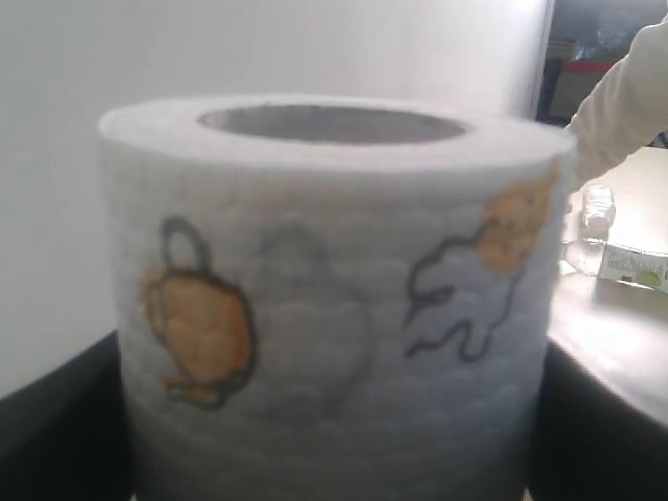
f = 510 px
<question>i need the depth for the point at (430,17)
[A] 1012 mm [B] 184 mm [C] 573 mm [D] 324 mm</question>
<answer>A</answer>
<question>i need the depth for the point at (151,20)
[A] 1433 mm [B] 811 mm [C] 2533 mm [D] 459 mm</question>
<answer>D</answer>
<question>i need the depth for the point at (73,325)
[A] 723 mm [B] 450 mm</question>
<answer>B</answer>
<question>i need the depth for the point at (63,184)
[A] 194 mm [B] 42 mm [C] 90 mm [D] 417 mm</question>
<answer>D</answer>
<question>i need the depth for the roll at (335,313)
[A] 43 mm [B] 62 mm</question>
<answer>B</answer>
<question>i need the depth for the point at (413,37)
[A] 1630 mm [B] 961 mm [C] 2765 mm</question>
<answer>B</answer>
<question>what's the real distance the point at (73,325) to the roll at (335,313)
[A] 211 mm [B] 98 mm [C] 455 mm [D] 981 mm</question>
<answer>C</answer>
